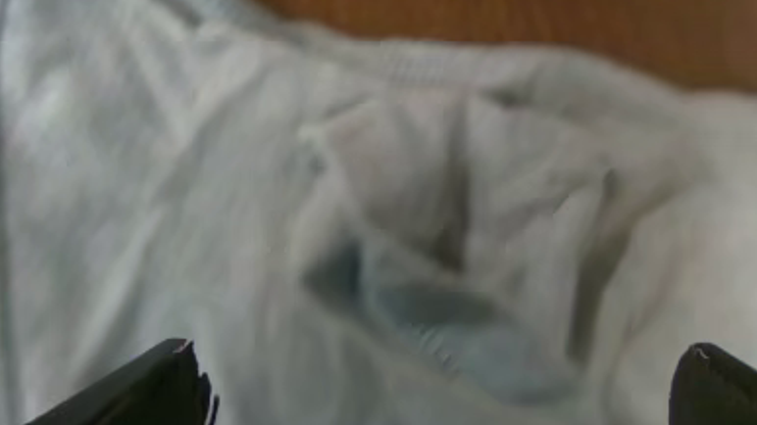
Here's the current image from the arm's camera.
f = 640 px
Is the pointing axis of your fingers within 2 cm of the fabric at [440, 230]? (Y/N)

Y

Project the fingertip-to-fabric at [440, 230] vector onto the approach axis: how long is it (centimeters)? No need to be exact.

6 cm

